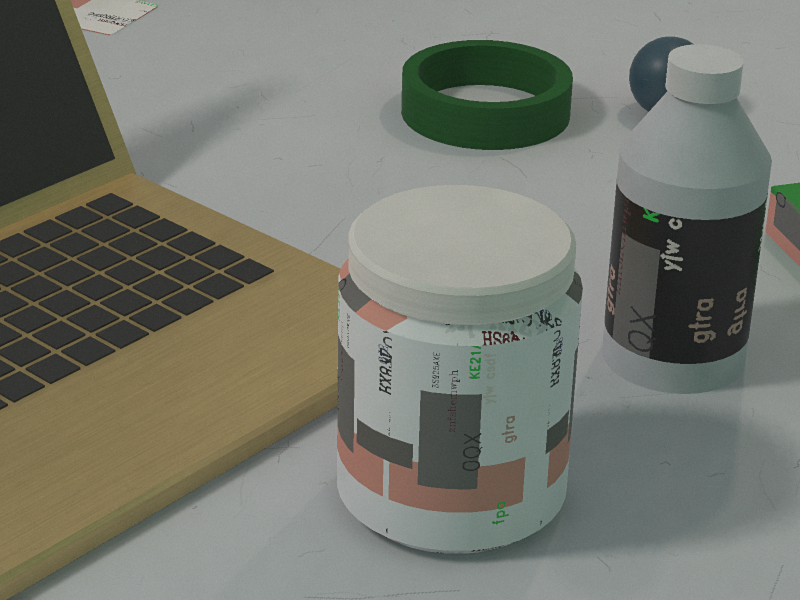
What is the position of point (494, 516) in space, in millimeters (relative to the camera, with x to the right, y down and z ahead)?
(35, 79, 709)

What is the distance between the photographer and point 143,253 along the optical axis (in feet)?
2.92

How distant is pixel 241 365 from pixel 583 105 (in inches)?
13.41

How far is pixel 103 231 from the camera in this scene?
0.91m

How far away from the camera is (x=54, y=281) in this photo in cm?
86.7

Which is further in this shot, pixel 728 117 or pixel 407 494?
pixel 728 117

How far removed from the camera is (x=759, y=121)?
1060 mm

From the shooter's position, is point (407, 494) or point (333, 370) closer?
point (407, 494)

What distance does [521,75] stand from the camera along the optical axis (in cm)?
108.4

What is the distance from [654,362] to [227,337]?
0.18m

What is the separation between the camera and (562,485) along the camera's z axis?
732 mm

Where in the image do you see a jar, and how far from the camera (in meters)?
(456, 367), 0.673 meters

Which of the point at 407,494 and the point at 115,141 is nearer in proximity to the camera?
the point at 407,494

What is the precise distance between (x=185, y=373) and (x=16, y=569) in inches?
5.49

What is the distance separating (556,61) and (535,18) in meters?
0.12

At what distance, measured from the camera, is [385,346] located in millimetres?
680

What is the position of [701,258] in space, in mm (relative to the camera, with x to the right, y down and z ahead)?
(123, -17, 787)

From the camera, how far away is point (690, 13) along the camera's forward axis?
119.6 cm
